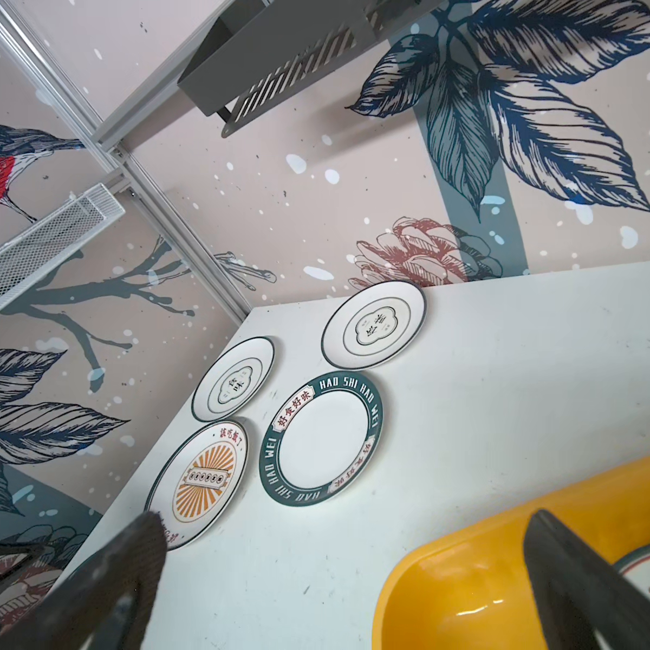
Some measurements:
Question: Please say whether the lettered plate at (323, 431) lies to the right of the robot's hand.
A: Yes
B: No
Answer: B

Question: How far does the camera sit from the lettered plate at (323, 431)?
A: 78.1 cm
B: 48.2 cm
Answer: B

